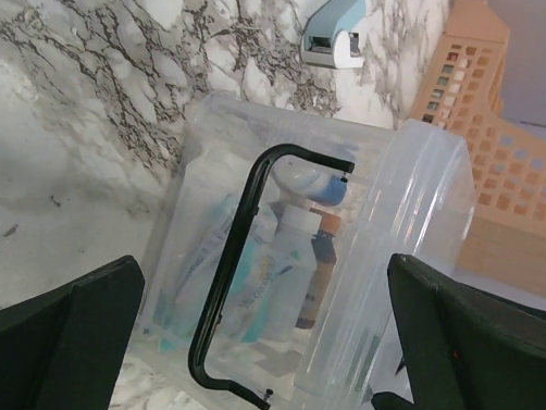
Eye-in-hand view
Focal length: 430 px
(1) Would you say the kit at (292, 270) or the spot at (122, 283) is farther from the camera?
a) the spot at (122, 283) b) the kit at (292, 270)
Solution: b)
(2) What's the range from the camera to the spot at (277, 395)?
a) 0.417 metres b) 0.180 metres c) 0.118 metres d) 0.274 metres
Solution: b)
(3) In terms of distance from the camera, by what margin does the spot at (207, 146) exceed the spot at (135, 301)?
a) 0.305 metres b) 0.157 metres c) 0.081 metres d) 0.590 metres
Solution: c)
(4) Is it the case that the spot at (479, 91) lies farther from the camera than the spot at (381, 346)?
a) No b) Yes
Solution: b)
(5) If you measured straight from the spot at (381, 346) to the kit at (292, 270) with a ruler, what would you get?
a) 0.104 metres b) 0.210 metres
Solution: a)
